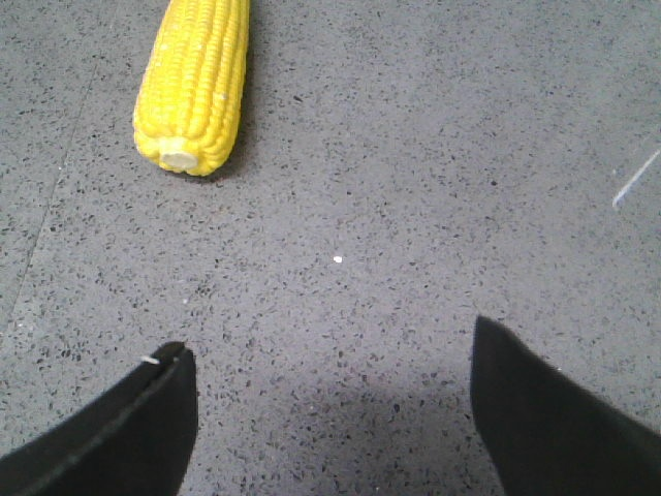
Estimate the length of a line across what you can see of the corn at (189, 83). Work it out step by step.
Real size: about 5.0 cm
Edges: (143, 78), (242, 90)
Size in pixels = sqrt((242 - 143)^2 + (90 - 78)^2) = 100 px
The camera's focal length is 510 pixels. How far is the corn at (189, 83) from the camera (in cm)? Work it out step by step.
Distance from the camera = focal length * real size / size in pixels = 510 * 5.0 / 100 = 25.5 cm
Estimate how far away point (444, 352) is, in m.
0.236
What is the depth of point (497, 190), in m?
0.285
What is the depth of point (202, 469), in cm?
20.6
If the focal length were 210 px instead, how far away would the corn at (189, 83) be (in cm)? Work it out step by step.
Distance from the camera = focal length * real size / size in pixels = 210 * 5.0 / 100 = 10.5 cm
